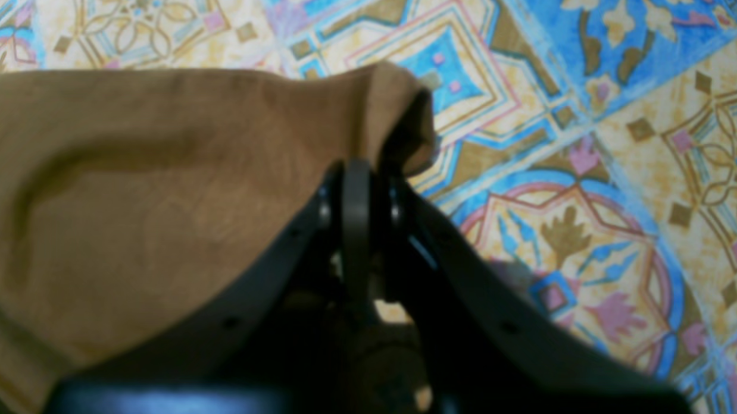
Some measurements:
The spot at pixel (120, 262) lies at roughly 4.9 inches from the camera.
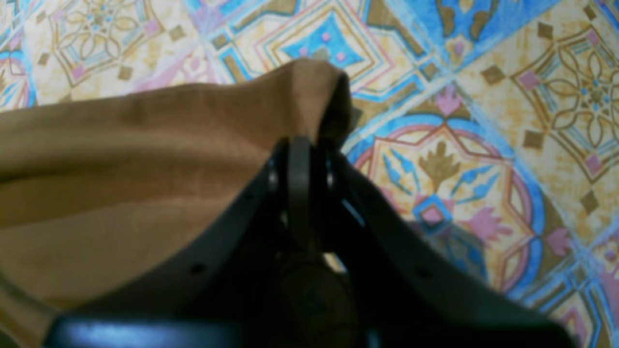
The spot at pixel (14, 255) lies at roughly 5.1 inches from the camera.
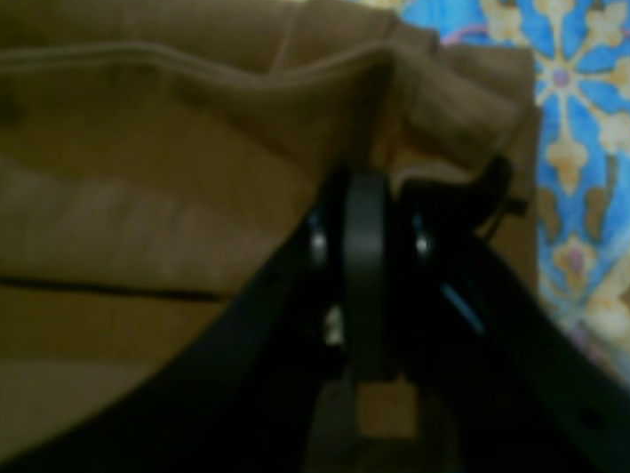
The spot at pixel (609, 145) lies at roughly 5.4 inches from the camera.
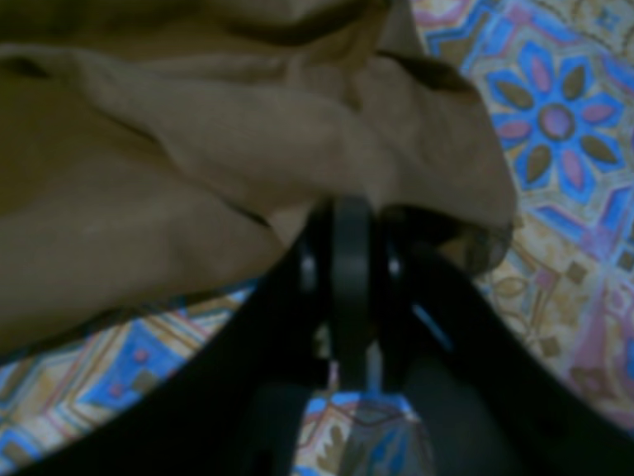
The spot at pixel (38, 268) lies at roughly 6.1 inches from the camera.
